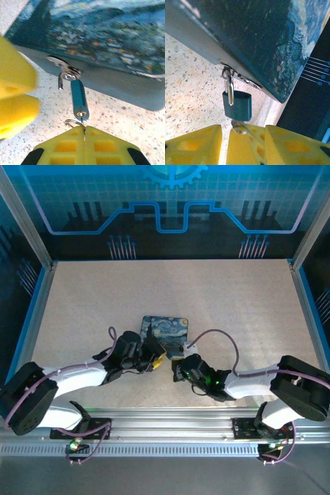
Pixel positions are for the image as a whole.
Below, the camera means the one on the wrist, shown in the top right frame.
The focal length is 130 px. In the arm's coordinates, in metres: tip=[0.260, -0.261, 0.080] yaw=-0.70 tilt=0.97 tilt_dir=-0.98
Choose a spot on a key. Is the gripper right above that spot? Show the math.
Key: at (240, 128)
Spot straight below the gripper: (182, 90)
Offset right in the image ≈ 0.013 m
Offset up in the image ≈ -0.026 m
Image right, in the arm's axes = (cos(yaw), sin(yaw)) = (cos(-0.70), sin(-0.70)) = (0.765, -0.644)
Image up, in the arm's axes = (-sin(yaw), cos(yaw)) = (0.644, 0.765)
Move = offset right * image right + offset up * image up = 0.013 * (0.765, -0.644) + (-0.026) * (0.644, 0.765) = (-0.007, -0.028) m
Goal = tip + move = (0.260, -0.261) + (-0.007, -0.028) = (0.253, -0.289) m
Length of the move = sqrt((-0.007)^2 + (-0.028)^2) = 0.029 m
Lined up (within 0.02 m)? 0.029 >= 0.02, so no
